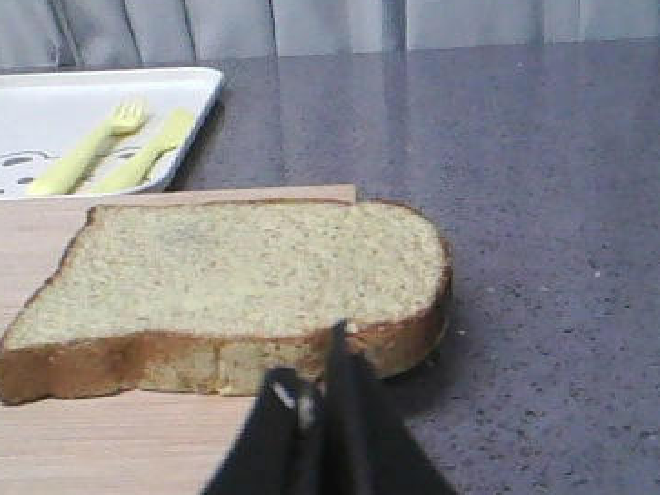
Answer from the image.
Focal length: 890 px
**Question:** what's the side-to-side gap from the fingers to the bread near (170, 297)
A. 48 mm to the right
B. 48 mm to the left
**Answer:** B

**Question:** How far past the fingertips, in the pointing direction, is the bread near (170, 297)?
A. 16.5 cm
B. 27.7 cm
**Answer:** A

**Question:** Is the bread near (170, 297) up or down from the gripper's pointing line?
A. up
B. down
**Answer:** B

